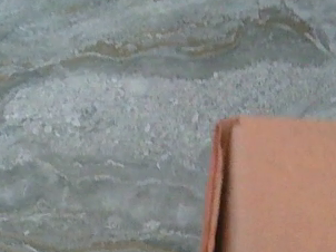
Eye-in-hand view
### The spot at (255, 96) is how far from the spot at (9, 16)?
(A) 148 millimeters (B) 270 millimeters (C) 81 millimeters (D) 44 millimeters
A

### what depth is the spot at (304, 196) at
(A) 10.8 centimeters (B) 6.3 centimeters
B

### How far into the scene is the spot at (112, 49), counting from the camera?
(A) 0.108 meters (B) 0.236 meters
B

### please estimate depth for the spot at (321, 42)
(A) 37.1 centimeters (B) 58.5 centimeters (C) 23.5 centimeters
C

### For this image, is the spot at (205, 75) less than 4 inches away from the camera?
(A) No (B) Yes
A

